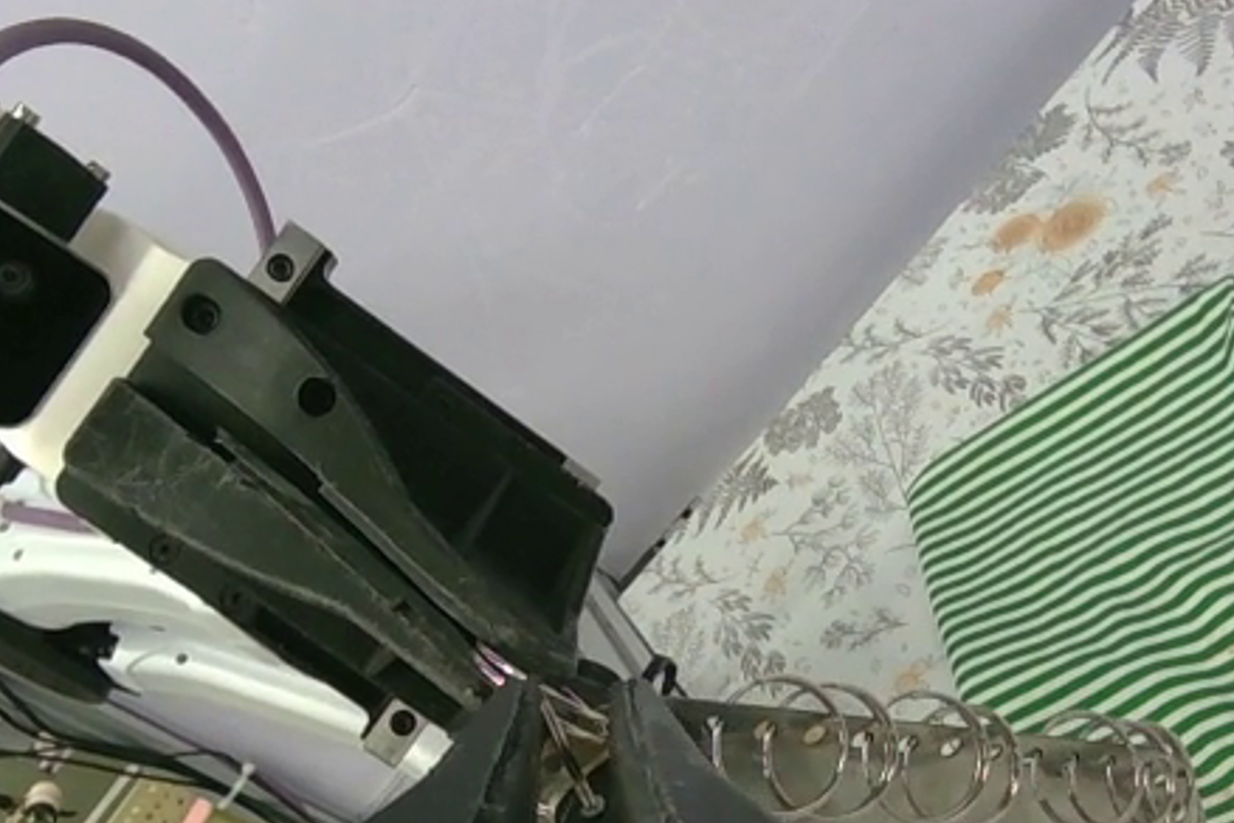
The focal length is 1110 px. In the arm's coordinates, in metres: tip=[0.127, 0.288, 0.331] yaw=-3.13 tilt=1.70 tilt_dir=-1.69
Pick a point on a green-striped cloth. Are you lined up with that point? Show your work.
Green-striped cloth: pixel (1176, 545)
Where the gripper would land if lowered straight down: below the picture
Offset right in the picture ≈ 0.043 m
Offset up in the picture ≈ 0.261 m
Picture right, in the arm's axes = (cos(yaw), sin(yaw)) = (cos(-3.13), sin(-3.13)) = (-1.000, -0.012)
Picture up, in the arm's axes = (-sin(yaw), cos(yaw)) = (0.012, -1.000)
Move = offset right × picture right + offset up × picture up = 0.043 × (-1.000, -0.012) + 0.261 × (0.012, -1.000) = (-0.040, -0.262) m
New position = tip + move = (0.127, 0.288) + (-0.040, -0.262) = (0.087, 0.026) m
Length of the move = √((-0.040)² + (-0.262)²) = 0.265 m
Lined up (within 0.02 m)? 0.265 ≥ 0.02, so no
